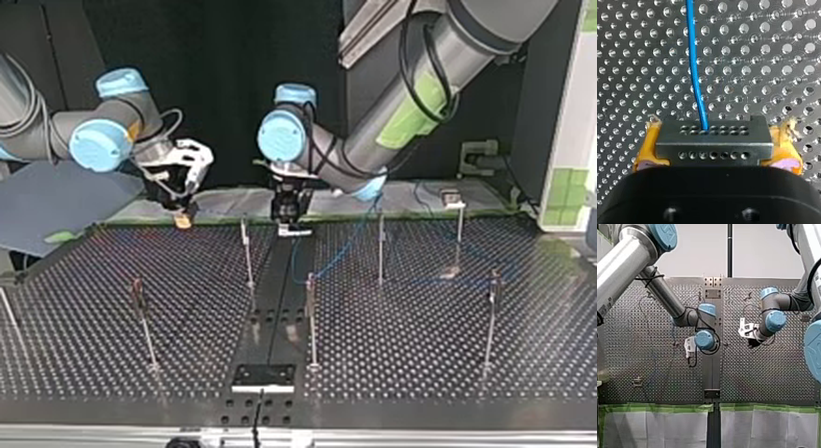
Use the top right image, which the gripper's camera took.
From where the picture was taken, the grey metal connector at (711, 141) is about 5 inches away.
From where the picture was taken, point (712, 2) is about 12 inches away.
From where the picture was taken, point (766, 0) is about 11 inches away.
